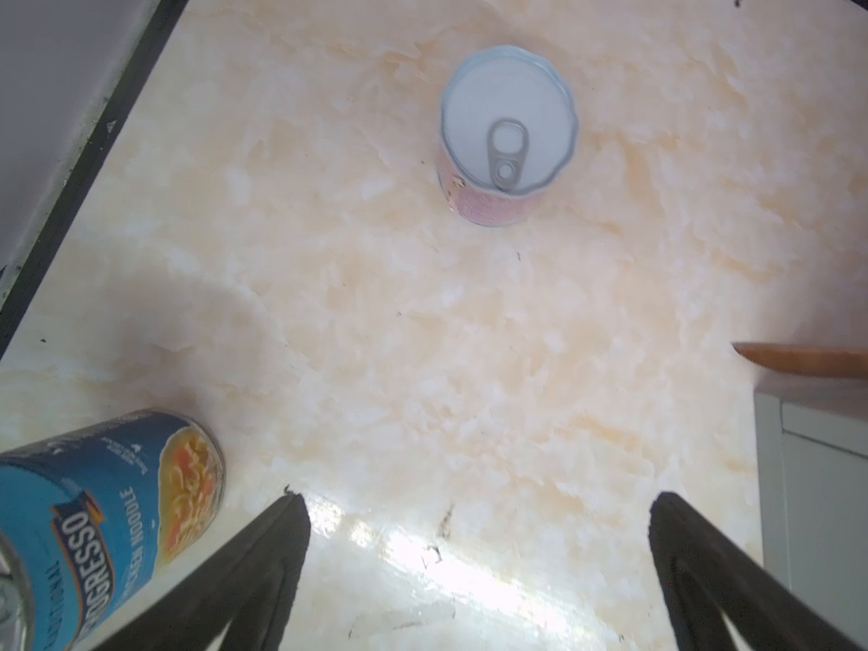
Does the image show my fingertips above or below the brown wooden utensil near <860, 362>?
Below

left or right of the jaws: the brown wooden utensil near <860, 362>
right

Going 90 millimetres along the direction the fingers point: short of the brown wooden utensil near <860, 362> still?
Yes

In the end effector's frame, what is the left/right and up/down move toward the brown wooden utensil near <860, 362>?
Right 288 millimetres, down 66 millimetres

